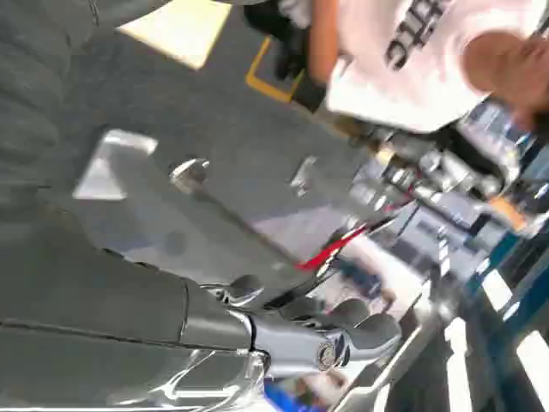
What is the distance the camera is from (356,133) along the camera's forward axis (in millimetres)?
2342

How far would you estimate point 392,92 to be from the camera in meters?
0.921

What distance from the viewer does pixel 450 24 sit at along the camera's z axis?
2.509ft

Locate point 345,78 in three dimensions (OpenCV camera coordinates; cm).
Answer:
(18.5, -33.1, 95.1)

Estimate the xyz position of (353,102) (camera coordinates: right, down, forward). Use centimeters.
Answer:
(21.7, -28.1, 99.4)

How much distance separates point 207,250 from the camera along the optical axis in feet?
5.025

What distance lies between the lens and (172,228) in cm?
158.3

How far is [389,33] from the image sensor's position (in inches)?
33.34

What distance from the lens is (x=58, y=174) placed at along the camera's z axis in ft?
5.396

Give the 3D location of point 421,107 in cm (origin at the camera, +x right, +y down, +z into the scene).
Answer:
(37.0, -24.7, 90.4)

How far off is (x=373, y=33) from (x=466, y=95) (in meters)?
0.262

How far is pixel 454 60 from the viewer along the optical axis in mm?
783

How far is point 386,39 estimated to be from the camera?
2.806 feet
